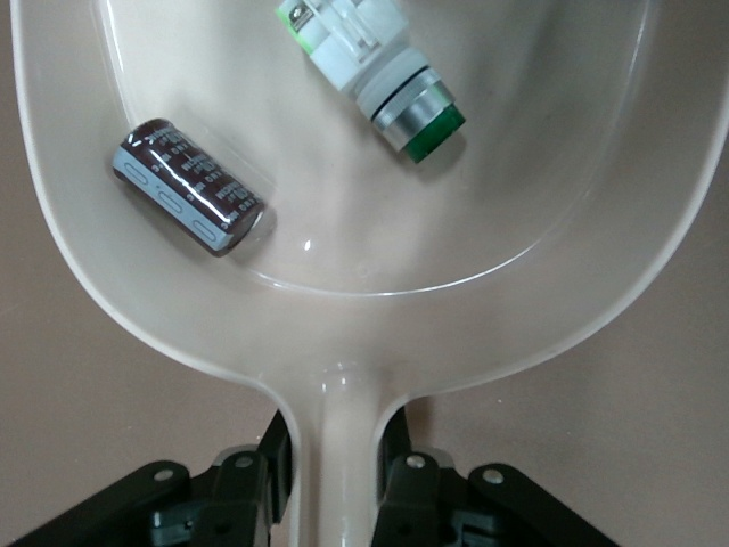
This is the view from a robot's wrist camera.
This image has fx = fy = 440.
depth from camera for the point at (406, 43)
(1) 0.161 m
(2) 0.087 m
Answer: 1
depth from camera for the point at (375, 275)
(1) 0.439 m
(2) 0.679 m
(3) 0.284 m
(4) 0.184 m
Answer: 4
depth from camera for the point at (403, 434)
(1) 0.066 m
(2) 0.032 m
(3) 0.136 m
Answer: 3
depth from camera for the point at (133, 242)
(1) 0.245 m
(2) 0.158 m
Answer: 2
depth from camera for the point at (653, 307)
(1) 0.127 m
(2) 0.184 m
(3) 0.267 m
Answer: 2
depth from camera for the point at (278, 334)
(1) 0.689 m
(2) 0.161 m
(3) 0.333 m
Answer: 2
